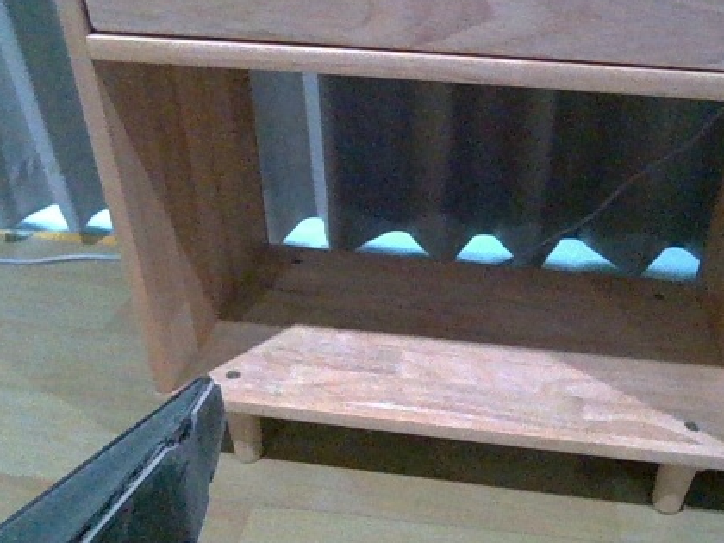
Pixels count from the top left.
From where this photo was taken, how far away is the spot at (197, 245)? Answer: 0.739 m
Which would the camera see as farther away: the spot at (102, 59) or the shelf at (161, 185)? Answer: the shelf at (161, 185)
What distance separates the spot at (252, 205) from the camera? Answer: 0.874 m
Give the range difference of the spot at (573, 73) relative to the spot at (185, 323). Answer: -0.294 m
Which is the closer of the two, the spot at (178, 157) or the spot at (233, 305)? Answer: the spot at (178, 157)
